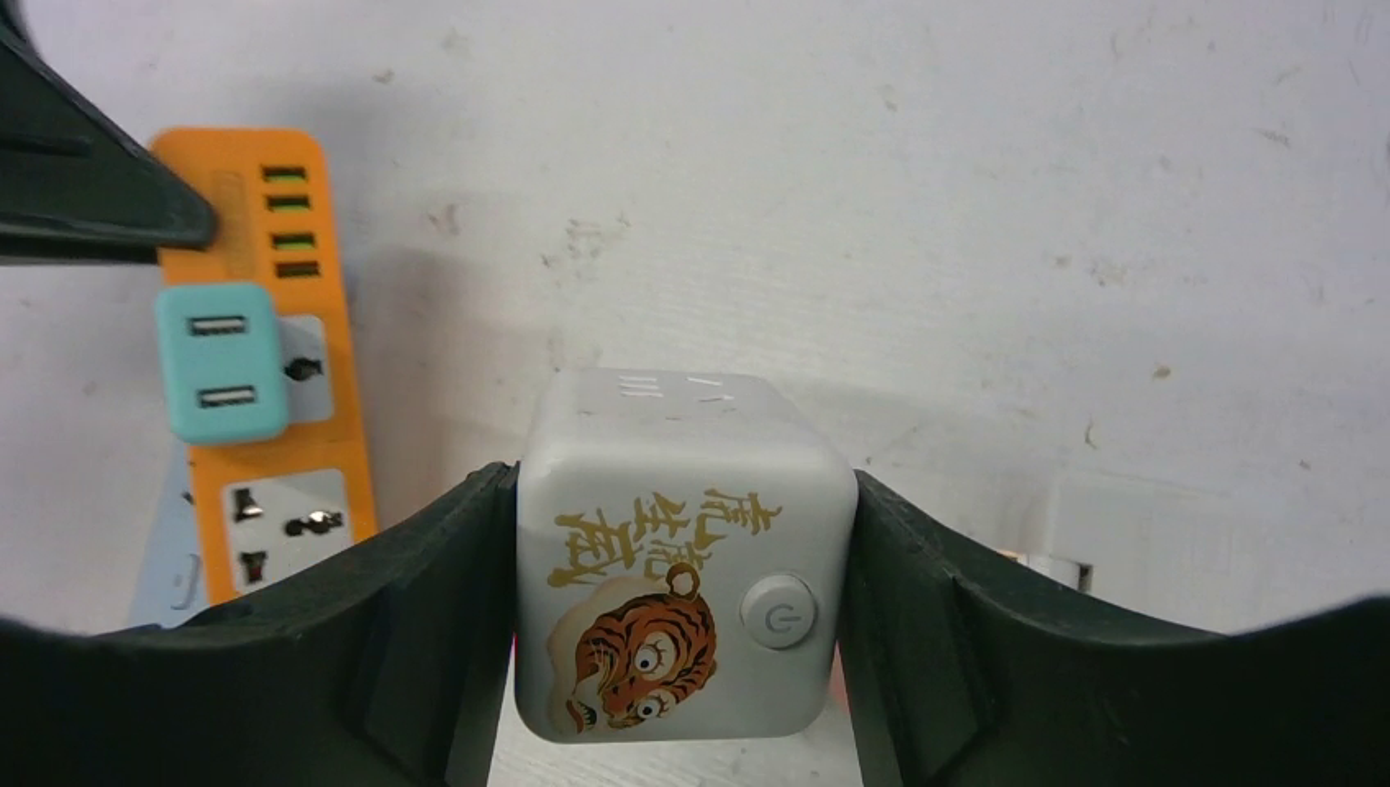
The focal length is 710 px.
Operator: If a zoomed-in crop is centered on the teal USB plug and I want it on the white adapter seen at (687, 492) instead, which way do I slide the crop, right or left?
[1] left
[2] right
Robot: 2
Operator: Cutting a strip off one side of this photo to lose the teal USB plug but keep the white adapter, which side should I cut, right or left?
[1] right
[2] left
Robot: 2
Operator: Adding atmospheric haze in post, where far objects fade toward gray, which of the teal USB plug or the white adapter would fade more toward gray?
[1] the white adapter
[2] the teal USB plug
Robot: 2
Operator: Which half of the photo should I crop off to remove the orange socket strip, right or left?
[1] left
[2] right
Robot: 1
